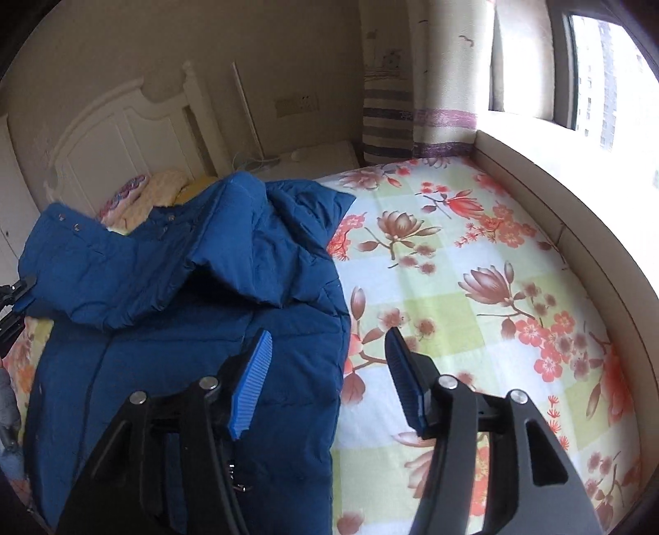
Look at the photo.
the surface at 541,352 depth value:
12.1 cm.
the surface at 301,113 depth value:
87.0 cm.
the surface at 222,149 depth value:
93.2 cm.
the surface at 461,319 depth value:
15.8 cm.
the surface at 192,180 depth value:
101.0 cm.
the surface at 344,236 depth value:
24.7 cm.
